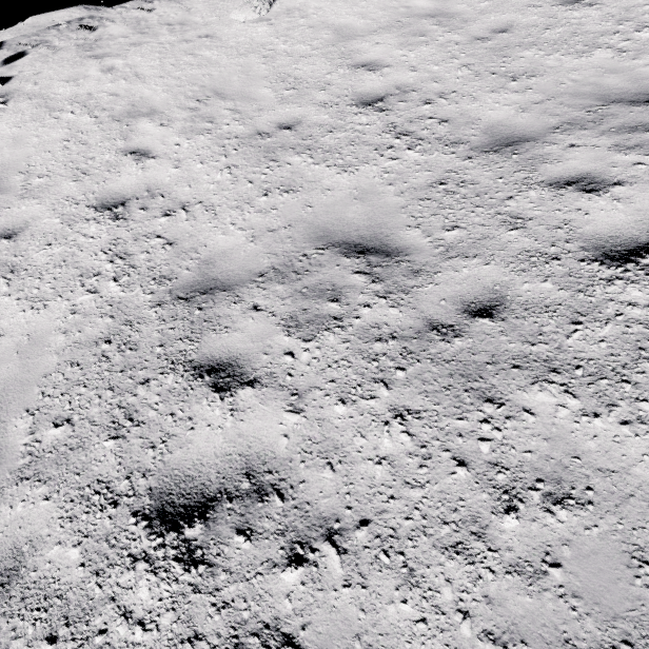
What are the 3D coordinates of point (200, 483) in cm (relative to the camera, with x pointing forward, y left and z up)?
(239, 88, -113)

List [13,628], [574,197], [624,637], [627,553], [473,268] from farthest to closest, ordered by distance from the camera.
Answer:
[574,197] → [473,268] → [13,628] → [627,553] → [624,637]

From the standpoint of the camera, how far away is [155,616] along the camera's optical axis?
198 cm

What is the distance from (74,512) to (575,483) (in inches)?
132

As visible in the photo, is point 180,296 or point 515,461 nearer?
point 515,461

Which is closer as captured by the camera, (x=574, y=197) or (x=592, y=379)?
(x=592, y=379)

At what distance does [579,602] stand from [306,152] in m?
5.20

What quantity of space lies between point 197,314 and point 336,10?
7616mm

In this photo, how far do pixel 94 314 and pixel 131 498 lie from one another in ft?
7.22

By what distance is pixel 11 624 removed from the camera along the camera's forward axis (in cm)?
208

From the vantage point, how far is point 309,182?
448cm

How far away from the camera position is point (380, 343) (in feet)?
9.31

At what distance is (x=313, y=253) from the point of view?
12.2ft

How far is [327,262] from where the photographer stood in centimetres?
358

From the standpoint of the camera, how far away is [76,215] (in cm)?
457

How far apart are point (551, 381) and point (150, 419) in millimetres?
3097

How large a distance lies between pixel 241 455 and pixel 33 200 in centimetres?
504

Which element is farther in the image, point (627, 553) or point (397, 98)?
point (397, 98)

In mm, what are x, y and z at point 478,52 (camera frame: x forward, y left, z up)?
(5558, -2531, 4461)

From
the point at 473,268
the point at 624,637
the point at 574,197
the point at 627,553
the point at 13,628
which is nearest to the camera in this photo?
the point at 624,637

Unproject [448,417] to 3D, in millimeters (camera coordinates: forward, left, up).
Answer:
(2369, -871, -658)

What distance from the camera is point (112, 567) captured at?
2171 millimetres

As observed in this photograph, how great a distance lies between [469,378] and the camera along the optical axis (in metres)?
2.52
